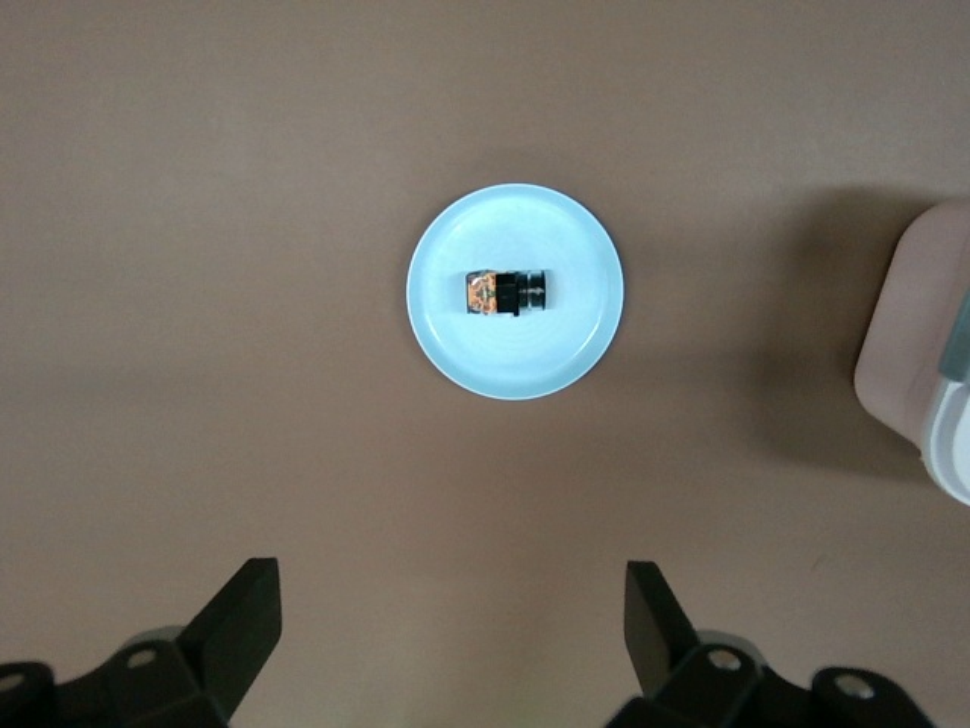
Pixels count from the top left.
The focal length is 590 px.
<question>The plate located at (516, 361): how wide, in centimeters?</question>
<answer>roughly 18.7 cm</answer>
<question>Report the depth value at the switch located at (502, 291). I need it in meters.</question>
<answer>roughly 0.489 m</answer>
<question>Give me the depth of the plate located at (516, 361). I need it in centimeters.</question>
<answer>roughly 53.3 cm</answer>
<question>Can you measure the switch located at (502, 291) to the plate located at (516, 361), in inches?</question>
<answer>roughly 2.9 in</answer>
